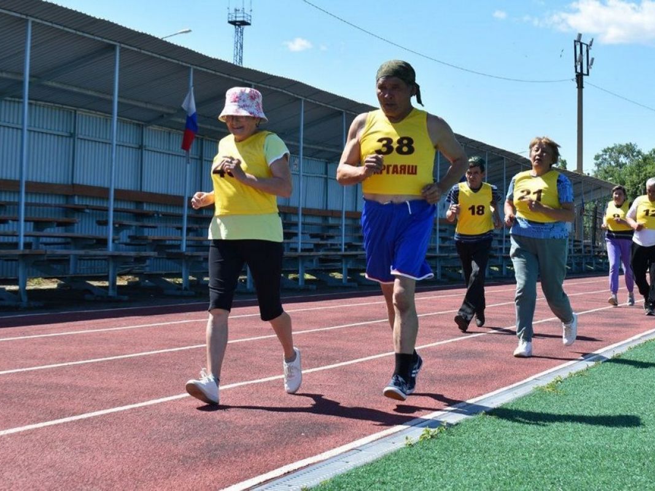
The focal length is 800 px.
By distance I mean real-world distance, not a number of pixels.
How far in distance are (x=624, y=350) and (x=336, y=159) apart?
61.8 feet

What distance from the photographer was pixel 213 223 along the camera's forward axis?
5463 mm

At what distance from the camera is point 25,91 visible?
40.8ft

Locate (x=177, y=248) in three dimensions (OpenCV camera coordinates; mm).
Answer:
(-3493, 64, 18716)

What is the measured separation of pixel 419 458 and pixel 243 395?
2.03 m

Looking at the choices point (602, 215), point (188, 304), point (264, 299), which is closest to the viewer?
point (264, 299)

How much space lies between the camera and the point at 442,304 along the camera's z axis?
1476 centimetres

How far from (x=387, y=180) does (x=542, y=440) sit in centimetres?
197

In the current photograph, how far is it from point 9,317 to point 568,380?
25.9 ft

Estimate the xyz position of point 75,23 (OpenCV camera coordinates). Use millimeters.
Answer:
(-4010, -3546, 12853)

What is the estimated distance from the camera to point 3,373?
650cm

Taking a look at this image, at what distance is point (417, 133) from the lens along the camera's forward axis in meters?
5.35

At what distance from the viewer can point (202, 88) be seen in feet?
56.7

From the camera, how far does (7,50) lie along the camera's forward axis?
13.9m

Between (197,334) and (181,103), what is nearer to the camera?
(197,334)

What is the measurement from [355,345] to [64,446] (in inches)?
185

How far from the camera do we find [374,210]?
214 inches

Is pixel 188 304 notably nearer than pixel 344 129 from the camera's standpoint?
Yes

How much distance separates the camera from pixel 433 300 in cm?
1591

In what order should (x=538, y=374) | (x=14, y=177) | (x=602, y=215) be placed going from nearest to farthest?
(x=538, y=374), (x=14, y=177), (x=602, y=215)

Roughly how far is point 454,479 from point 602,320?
8.91m

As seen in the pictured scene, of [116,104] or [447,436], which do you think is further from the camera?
[116,104]

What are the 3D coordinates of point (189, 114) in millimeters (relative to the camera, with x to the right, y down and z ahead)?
(-2673, -2537, 15592)
